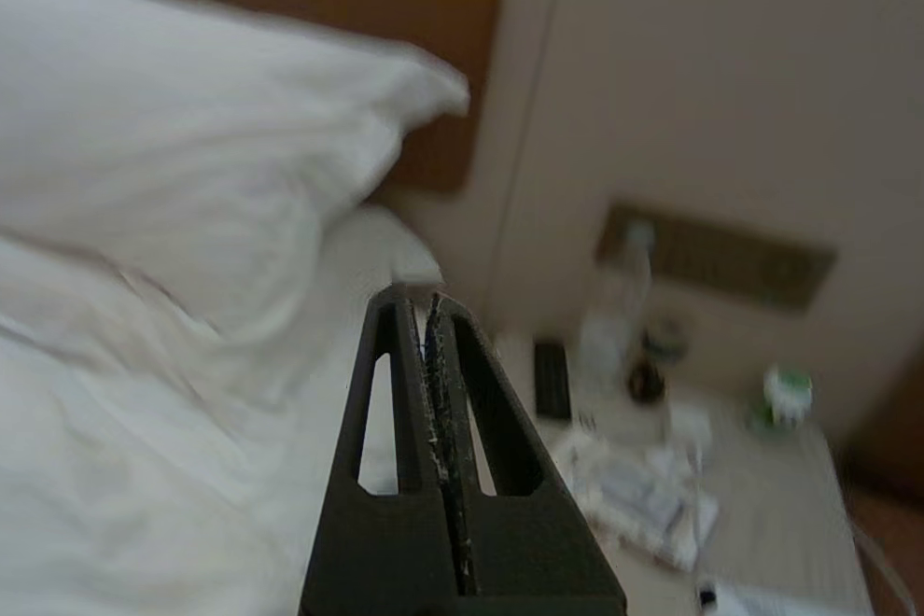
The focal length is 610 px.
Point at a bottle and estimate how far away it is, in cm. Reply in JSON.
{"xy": [611, 320], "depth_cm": 76.5}
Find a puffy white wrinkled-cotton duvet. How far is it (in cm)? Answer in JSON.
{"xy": [35, 507], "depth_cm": 41.9}
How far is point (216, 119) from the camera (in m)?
0.644
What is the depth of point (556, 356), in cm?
83.5
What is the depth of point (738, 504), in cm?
68.0
